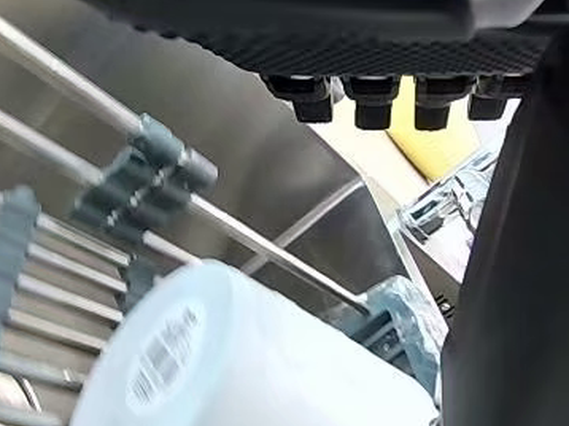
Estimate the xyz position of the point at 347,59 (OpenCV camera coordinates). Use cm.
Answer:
(1.1, -2.6, 8.0)

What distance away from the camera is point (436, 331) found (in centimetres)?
28.9

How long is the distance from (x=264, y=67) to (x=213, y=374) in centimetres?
8.8

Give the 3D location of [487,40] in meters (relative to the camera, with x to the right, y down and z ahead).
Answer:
(0.028, -0.024, 0.060)

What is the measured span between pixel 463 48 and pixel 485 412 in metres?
0.051

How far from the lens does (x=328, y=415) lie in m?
0.153

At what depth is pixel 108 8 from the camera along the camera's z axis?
0.062 metres

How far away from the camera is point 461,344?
67 millimetres

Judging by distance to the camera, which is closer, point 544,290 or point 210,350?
point 544,290

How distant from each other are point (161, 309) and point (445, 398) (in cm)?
12.5

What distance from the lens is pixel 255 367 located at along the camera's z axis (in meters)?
0.145

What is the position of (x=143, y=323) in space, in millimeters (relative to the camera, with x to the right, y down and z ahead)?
(-48, 39, 183)

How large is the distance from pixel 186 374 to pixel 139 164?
0.343ft

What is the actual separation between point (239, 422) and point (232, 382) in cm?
1.0

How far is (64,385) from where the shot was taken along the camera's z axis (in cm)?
19.8

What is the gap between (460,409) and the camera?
66mm

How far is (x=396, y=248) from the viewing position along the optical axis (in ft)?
1.282

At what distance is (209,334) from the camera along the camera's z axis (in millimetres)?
152

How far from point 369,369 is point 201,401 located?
0.242 ft
